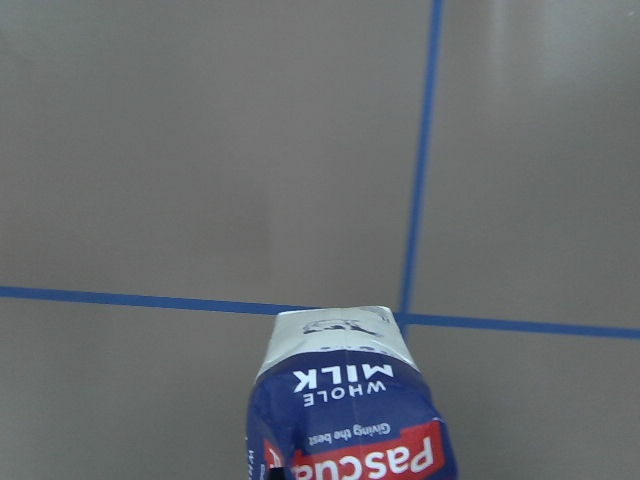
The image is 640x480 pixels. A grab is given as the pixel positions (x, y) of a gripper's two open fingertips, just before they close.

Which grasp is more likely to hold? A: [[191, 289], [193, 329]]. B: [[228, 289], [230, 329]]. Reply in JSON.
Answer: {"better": "B", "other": "misses"}

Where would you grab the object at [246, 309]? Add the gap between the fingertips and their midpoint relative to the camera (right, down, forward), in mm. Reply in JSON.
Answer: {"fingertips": [[234, 289], [235, 329]], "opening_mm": 36, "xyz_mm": [-77, 60, 417]}

